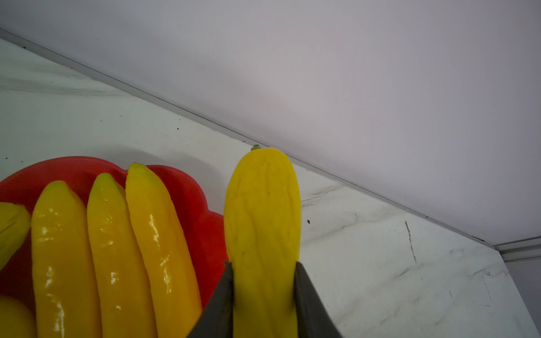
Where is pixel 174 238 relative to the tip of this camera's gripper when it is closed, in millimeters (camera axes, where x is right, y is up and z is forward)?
(-80, -9, 74)

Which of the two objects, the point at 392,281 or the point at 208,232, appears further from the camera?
the point at 392,281

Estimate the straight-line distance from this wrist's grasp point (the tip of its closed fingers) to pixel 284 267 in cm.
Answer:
1.9

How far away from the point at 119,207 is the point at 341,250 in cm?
28.0

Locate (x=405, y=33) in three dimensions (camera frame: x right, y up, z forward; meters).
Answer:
(0.148, 0.133, 0.202)

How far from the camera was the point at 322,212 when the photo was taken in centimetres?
30.6

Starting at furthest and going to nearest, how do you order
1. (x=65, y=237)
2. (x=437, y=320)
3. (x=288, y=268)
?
1. (x=437, y=320)
2. (x=65, y=237)
3. (x=288, y=268)

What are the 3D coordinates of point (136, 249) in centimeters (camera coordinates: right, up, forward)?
(-10.8, -6.5, 15.9)

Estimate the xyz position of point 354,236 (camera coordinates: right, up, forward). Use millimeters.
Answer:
(142, -104, 305)

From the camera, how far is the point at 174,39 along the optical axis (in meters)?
0.252

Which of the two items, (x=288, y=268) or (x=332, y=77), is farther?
(x=332, y=77)

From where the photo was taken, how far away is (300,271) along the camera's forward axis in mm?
85

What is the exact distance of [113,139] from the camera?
245 millimetres

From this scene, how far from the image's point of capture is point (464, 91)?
0.758 feet

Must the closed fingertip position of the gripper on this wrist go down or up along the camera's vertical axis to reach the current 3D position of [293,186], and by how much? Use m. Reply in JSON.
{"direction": "up", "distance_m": 0.041}

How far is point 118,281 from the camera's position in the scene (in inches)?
5.82

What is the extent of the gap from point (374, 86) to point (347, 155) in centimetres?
12.2

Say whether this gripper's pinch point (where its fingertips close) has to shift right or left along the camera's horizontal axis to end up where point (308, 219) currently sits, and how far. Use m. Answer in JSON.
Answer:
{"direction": "right", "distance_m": 0.065}

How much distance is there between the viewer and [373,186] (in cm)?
38.3

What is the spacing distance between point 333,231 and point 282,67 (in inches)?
9.30

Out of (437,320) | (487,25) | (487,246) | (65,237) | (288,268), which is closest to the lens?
(288,268)

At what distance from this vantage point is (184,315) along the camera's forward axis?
0.499 feet

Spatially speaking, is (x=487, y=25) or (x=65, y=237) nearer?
(x=65, y=237)

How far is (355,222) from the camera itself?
1.048ft

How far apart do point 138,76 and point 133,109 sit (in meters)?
0.064

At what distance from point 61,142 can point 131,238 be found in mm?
163
